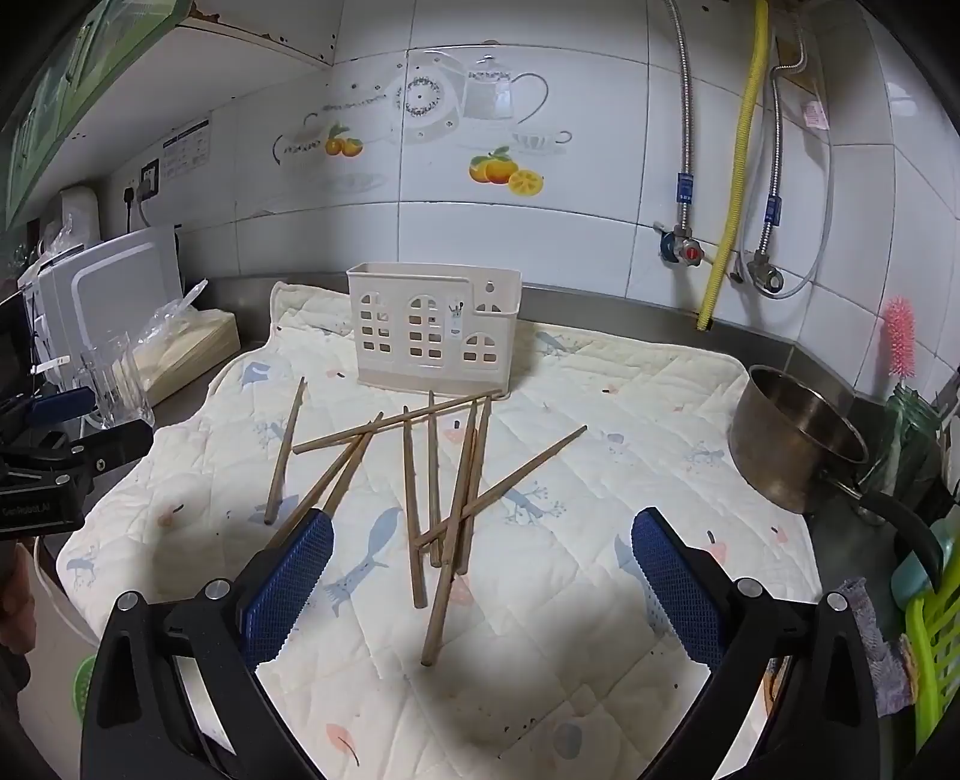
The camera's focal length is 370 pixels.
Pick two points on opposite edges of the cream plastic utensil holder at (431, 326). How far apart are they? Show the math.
Physical size ≈ 15.2 cm
Opposite edges: (428, 390), (435, 264)
Size in the image = √((435 − 428)² + (390 − 264)²) = 126 px
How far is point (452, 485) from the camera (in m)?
0.310
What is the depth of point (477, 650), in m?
0.187
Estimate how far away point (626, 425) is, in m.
0.406
